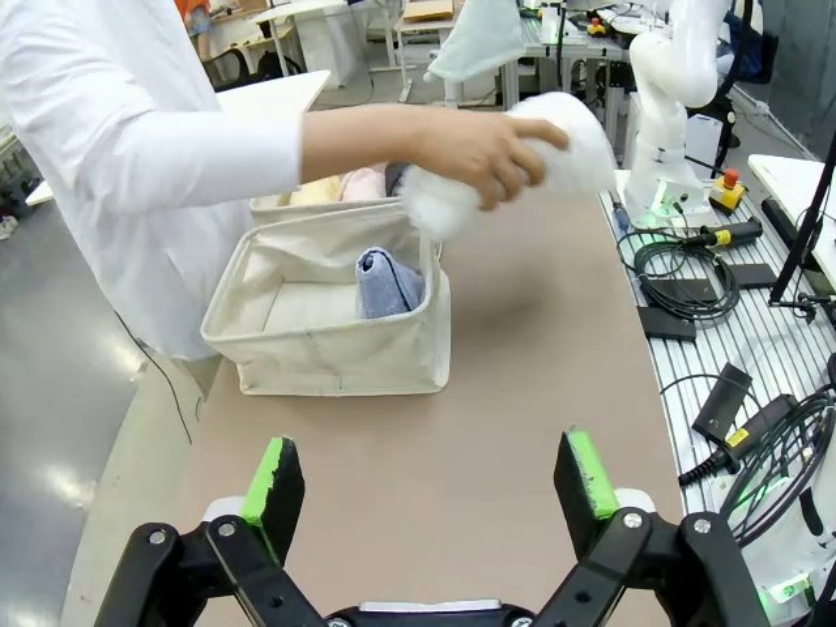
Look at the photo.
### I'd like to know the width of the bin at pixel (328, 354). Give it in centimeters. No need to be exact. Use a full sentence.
From the image, the width of the bin at pixel (328, 354) is estimated at 31 cm.

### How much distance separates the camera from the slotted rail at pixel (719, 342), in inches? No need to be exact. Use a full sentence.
The z-distance from the camera to the slotted rail at pixel (719, 342) is 29 in.

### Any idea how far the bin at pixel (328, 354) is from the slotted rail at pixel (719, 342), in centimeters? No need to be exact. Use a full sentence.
The segment joining the bin at pixel (328, 354) and the slotted rail at pixel (719, 342) has a length of 68 cm.

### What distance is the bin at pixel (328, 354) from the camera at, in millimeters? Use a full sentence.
From the viewpoint of this photo, the bin at pixel (328, 354) is 525 mm away.

